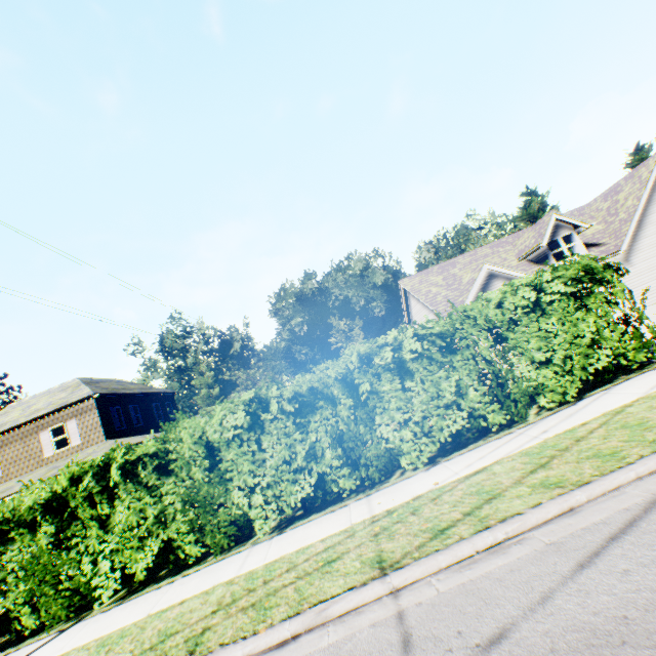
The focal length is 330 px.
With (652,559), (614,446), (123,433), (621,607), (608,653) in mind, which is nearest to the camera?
(608,653)

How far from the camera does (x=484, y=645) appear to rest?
2834mm

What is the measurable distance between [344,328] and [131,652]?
2767 cm

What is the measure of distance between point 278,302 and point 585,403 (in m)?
57.7

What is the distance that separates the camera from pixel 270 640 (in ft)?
12.9

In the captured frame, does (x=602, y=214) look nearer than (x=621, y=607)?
No

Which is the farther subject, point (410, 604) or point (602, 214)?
point (602, 214)

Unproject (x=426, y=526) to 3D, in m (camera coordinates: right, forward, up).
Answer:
(1.48, 4.91, -2.97)

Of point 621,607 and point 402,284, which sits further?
point 402,284

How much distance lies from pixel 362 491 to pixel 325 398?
93.7 inches

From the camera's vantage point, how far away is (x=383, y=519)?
5.74 metres

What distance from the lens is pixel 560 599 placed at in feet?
9.73

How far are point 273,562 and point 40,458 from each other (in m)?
22.0

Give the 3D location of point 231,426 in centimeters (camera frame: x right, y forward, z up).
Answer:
(-231, 783, -236)

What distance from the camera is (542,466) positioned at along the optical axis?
5.22 meters

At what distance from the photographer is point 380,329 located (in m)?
74.4

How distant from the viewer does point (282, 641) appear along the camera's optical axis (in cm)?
393

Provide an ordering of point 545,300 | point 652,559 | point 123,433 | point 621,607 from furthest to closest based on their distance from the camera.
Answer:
1. point 123,433
2. point 545,300
3. point 652,559
4. point 621,607

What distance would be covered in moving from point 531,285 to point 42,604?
13.5m

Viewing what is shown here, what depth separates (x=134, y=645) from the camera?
504cm

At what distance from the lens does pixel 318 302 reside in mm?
56250

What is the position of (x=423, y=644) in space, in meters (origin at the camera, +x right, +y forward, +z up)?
(0.90, 3.10, -2.98)

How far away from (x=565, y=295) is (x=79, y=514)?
1246cm
